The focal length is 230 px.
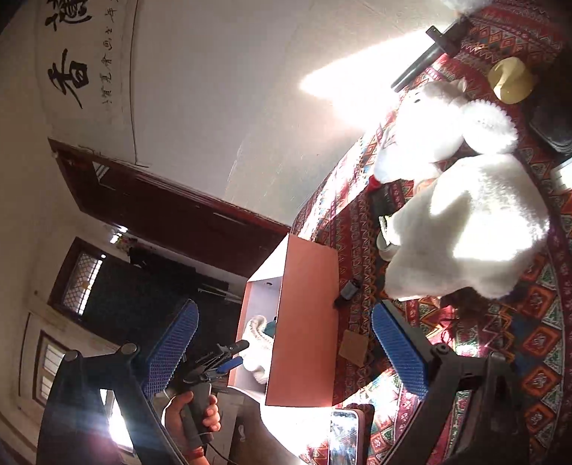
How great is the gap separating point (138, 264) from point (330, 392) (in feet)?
7.390

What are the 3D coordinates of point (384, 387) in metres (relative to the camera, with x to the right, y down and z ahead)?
(0.133, 0.207, 0.236)

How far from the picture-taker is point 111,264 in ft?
6.750

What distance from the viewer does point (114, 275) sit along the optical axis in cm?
202.5

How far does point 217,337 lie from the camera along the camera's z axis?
2167 mm

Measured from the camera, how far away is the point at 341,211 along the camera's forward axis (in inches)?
21.71

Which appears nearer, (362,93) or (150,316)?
(362,93)

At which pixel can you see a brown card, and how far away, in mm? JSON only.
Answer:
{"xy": [354, 347], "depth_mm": 333}

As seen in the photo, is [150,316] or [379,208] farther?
[150,316]

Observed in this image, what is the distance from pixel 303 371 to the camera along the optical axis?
35.1 centimetres

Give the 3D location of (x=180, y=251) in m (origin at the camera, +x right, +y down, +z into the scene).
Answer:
(-0.852, 0.150, 1.717)

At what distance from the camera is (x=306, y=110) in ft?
2.137

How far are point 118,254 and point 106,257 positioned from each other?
21.1 centimetres

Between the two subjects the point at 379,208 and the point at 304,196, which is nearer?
the point at 379,208

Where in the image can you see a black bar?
[427,58]

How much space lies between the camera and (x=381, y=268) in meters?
0.350

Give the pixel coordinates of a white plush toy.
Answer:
(464,226)

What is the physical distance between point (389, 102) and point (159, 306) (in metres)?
2.513

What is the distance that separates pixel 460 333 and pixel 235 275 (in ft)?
5.981

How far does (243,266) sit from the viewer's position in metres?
1.903

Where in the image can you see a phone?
(343,443)
